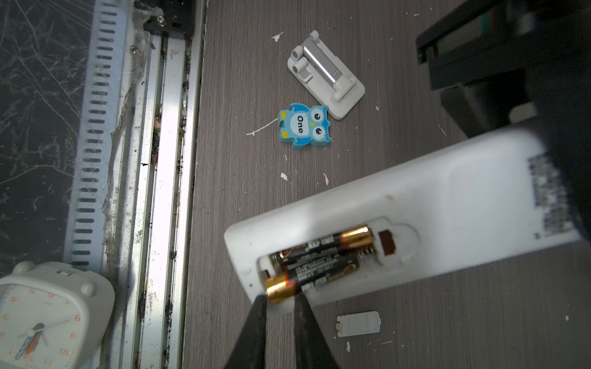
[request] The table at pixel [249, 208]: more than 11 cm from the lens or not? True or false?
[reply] True.
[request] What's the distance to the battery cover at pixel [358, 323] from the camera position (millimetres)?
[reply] Roughly 280 mm.
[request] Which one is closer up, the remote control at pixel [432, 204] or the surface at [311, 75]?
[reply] The remote control at pixel [432, 204].
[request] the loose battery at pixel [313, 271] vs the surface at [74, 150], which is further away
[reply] The surface at [74, 150].
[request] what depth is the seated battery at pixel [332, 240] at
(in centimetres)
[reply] Roughly 8.8 cm.
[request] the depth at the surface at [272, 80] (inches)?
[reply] Roughly 11.6 in.
